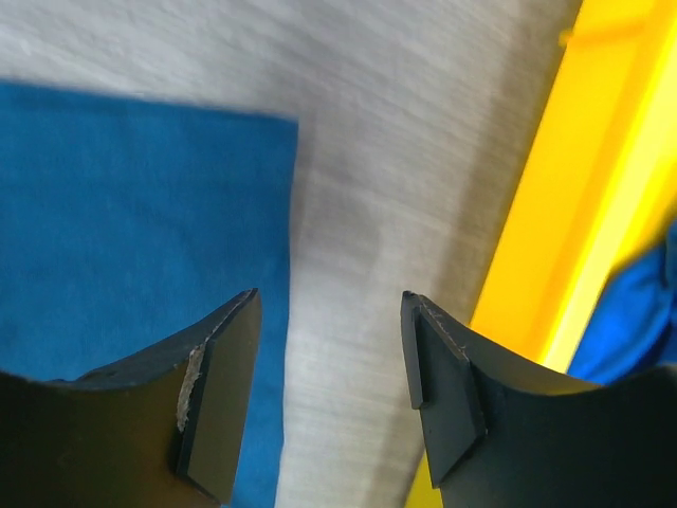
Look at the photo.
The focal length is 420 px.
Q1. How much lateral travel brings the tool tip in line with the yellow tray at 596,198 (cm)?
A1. 8.6 to the right

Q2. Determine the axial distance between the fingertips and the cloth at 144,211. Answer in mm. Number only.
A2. 27

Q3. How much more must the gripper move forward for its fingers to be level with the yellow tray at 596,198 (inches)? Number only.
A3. 0.7

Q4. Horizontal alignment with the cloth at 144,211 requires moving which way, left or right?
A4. left

